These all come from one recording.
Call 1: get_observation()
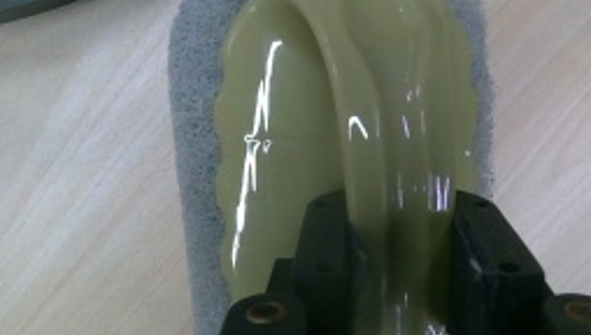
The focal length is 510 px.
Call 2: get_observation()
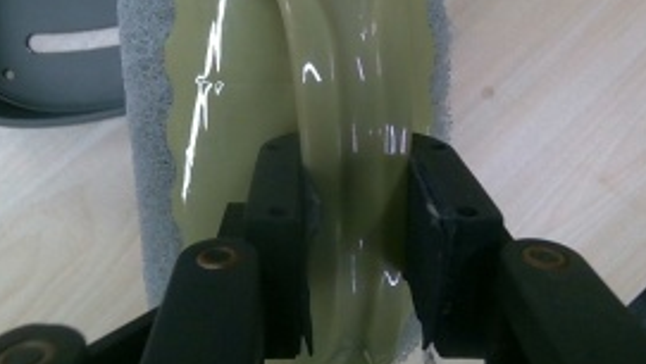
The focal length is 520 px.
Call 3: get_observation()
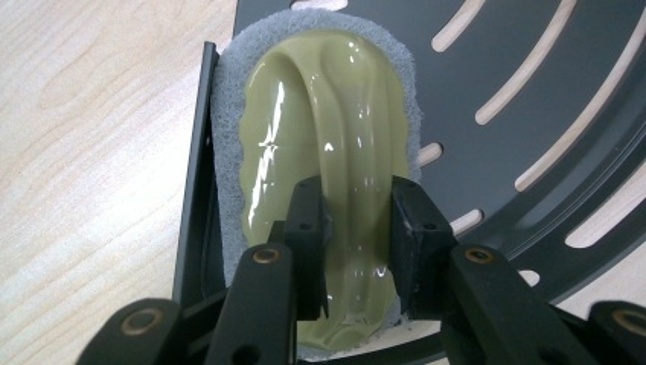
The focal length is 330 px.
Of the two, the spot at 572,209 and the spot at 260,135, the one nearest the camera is the spot at 260,135.
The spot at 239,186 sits 12.0 cm from the camera.
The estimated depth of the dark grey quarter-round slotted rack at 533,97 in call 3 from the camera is 15.8 cm.
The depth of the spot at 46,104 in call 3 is 13.9 cm.
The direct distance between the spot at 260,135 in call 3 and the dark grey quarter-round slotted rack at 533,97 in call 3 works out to 13.5 cm.
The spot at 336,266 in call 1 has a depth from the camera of 7.5 cm.
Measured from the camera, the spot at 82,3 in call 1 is 18.7 cm away.
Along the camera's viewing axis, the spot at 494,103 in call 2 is 25.7 cm out.
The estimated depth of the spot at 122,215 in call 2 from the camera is 23.4 cm.
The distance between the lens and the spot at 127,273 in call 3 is 15.3 cm.
